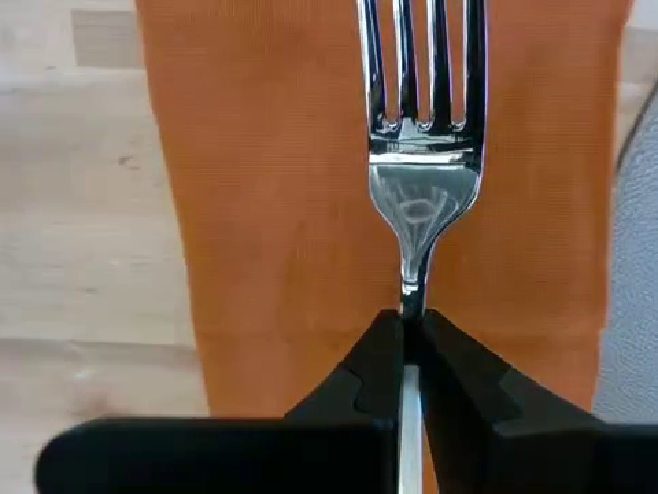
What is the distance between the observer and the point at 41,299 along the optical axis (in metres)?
0.156

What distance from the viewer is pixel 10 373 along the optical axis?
0.544 ft

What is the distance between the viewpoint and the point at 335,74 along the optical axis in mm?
112

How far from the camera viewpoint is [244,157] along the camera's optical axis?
121mm

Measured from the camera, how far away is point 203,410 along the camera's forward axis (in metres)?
0.162

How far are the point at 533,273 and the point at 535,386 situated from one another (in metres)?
0.063

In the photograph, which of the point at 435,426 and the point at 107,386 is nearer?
the point at 435,426

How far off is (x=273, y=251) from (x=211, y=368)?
4.5cm

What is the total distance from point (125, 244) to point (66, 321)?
3.8 centimetres

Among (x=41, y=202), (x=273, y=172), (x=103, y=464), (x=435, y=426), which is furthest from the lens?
(x=41, y=202)

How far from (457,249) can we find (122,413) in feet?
0.442

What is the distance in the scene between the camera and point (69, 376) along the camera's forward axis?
0.537ft

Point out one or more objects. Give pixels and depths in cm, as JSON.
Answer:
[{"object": "fork", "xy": [422, 151], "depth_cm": 9.8}]

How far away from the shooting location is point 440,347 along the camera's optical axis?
7.9cm

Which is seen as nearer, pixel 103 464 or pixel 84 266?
pixel 103 464

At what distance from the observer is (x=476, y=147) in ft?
0.319

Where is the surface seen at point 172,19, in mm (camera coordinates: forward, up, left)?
(116, 58, 40)

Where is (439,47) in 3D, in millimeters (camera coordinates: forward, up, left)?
(96, 43, -24)
